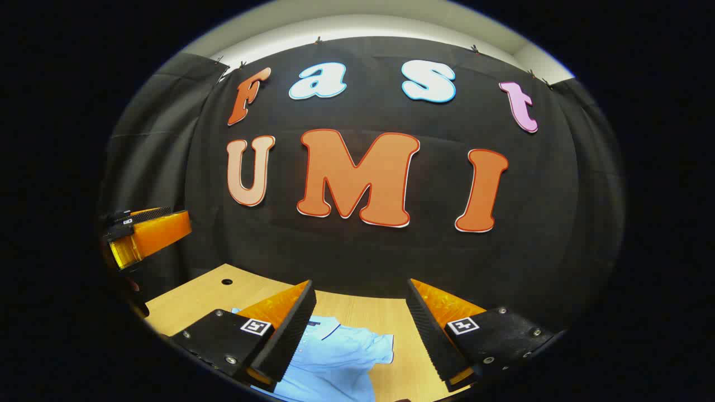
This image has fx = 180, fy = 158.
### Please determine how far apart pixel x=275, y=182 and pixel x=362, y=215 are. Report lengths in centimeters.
31.7 centimeters

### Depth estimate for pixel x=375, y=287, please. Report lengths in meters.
0.584 meters

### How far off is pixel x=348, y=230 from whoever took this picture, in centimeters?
53.9 centimeters

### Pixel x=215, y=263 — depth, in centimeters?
60.7 centimeters

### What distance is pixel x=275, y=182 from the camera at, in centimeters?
55.5 centimeters

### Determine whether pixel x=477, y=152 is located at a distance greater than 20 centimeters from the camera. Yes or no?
yes

